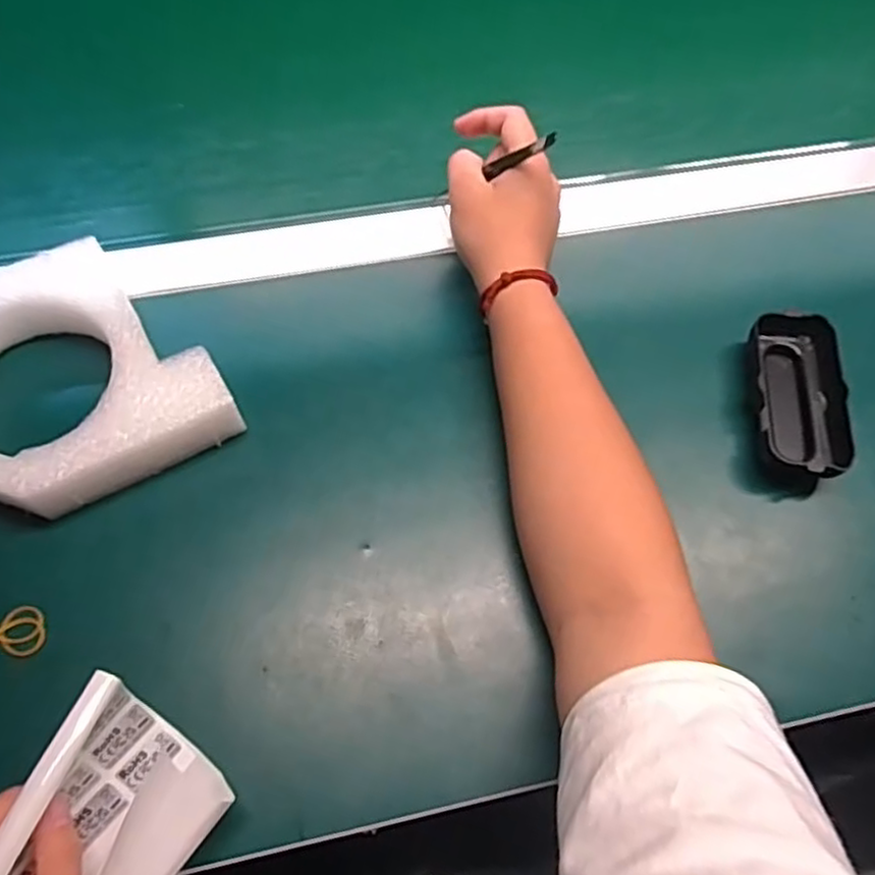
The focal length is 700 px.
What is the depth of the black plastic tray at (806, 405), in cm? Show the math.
Edge pixels: (785, 313), (805, 495)
Real size ~ 11.6 cm
Size in the image = sqrt((805 - 785)**2 + (495 - 313)**2) = 183 px
Distance = focal length * real size / size in the image = 700 * 11.6 / 183 = 44.4 cm
